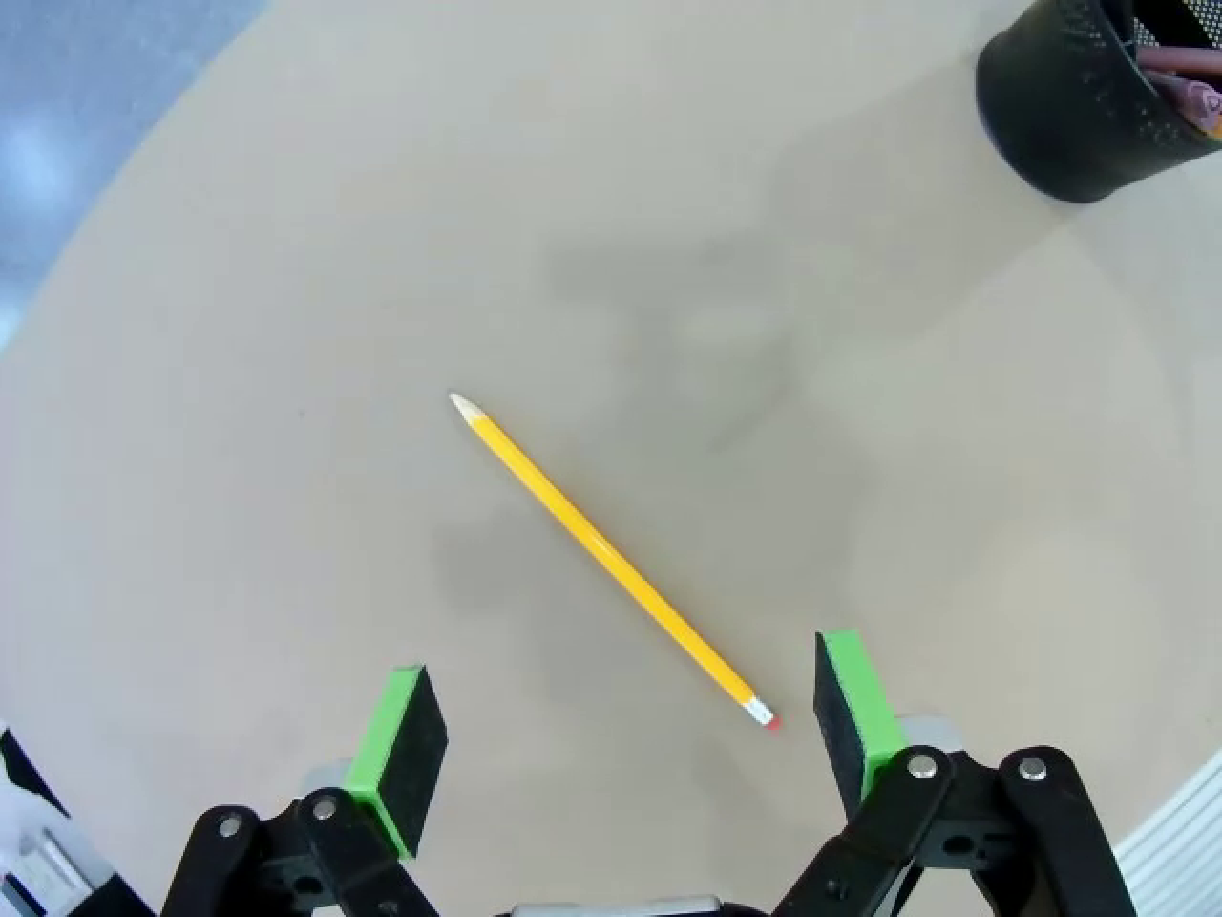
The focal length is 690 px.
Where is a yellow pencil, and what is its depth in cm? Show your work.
Location: (606, 553)
Edges: (452, 394), (774, 728)
Size in pixels = √((774 - 452)² + (728 - 394)²) = 464 px
Actual size ≈ 18.9 cm
Distance from the camera = focal length · actual size / size in pixels = 690 · 18.9 / 464 = 28.1 cm
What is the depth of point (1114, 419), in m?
0.241
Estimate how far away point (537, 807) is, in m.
0.287
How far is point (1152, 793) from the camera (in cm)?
26.3
